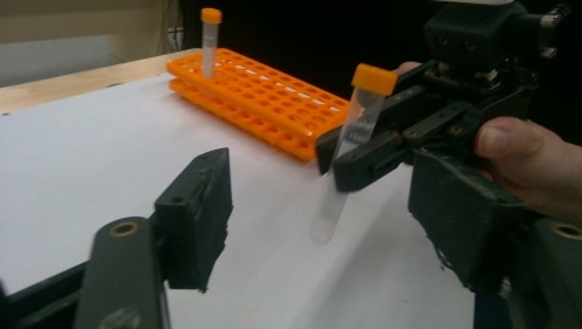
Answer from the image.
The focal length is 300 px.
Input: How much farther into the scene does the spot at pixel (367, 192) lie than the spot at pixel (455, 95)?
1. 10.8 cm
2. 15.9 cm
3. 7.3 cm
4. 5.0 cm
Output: 2
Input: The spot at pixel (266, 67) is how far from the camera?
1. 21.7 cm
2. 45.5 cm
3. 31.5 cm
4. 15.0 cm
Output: 2
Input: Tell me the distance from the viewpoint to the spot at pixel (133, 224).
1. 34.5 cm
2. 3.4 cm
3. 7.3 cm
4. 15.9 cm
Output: 3
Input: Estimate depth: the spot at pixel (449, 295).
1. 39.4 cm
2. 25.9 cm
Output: 2
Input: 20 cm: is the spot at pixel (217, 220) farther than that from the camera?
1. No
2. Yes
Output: 1
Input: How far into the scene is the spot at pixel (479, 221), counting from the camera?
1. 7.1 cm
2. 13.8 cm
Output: 1
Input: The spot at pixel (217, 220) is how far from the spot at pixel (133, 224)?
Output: 2.3 cm
